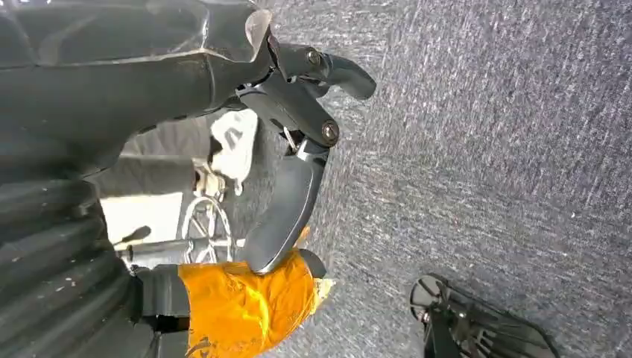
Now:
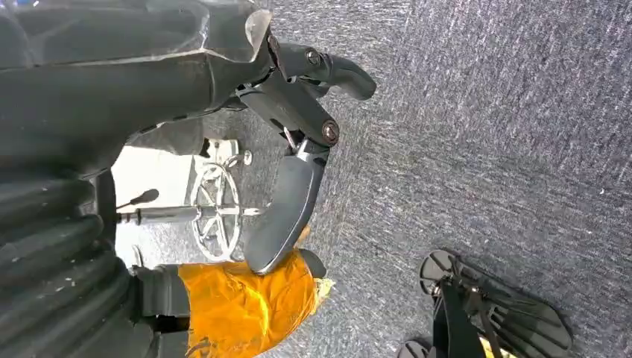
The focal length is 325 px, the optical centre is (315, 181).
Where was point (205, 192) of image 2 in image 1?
[196, 223]
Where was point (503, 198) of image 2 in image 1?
[483, 223]
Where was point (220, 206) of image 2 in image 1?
[212, 238]
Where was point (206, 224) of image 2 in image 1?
[198, 256]
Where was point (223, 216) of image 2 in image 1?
[216, 248]
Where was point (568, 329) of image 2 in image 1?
[554, 350]
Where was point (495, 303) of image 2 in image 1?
[484, 327]
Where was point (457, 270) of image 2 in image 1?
[445, 295]
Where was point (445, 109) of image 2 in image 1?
[424, 139]
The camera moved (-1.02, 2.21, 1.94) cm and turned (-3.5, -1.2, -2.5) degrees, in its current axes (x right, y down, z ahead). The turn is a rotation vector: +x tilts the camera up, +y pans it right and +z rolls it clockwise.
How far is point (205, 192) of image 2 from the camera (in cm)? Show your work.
Same point in image 1: (196, 223)
Lens distortion: small
Corrected for the turn = (196, 223) rotated by (3.5, 1.2, 2.5) degrees = (203, 198)
Parallax in y = 198 - 192 = 6 px, too small to triangulate
Estimated depth: about 105.6 cm
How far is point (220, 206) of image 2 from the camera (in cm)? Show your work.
Same point in image 1: (212, 238)
Lens distortion: small
Corrected for the turn = (212, 238) rotated by (3.5, 1.2, 2.5) degrees = (218, 213)
Parallax in y = 213 - 206 = 7 px, too small to triangulate
Estimated depth: about 99.1 cm
